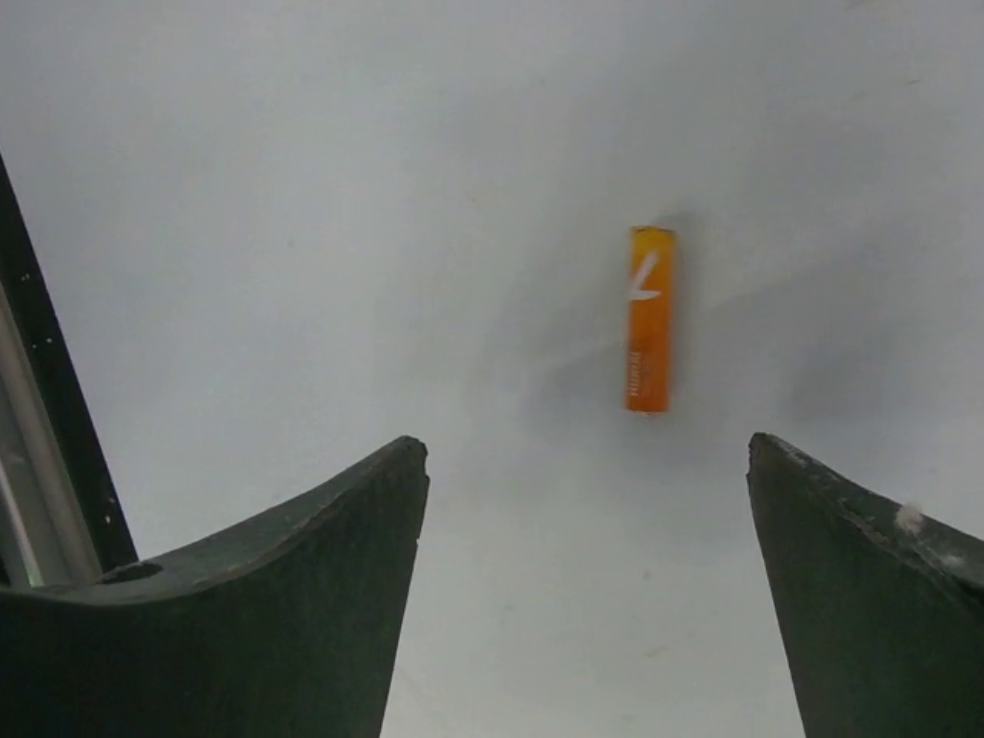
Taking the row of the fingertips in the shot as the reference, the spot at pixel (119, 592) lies below it.
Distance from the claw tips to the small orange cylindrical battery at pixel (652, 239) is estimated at 5.2 cm.
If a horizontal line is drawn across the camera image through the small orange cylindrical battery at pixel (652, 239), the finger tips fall below it.
